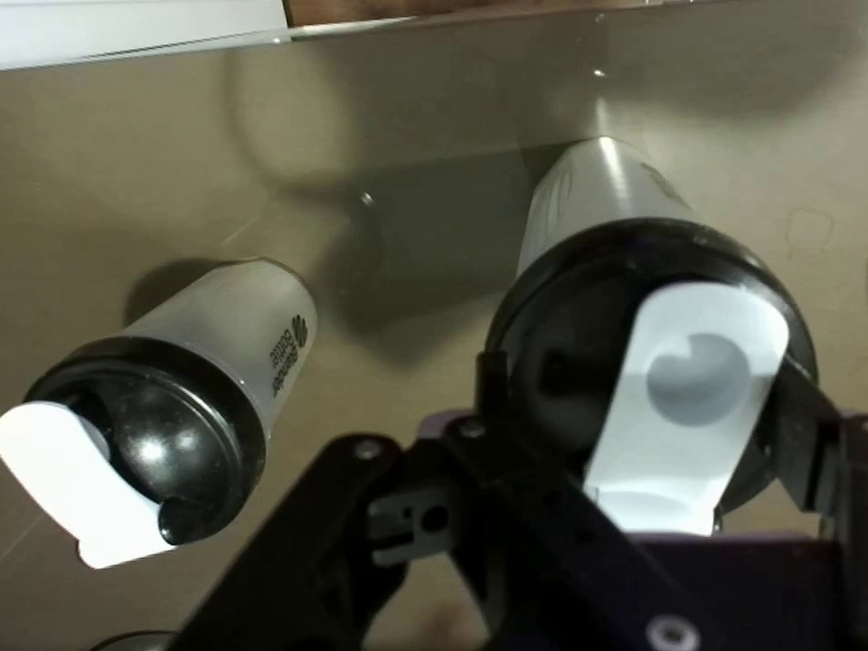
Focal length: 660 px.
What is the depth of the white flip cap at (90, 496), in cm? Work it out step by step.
Actual size ≈ 7.3 cm
Edge pixels: (18, 406), (139, 557)
Size in the image = sqrt((139 - 18)^2 + (557 - 406)^2) = 193 px
Distance = focal length * actual size / size in the image = 660 * 7.3 / 193 = 25.0 cm
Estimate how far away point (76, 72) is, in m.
0.34
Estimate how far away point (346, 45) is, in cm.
33.2
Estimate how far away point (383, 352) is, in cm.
41.0
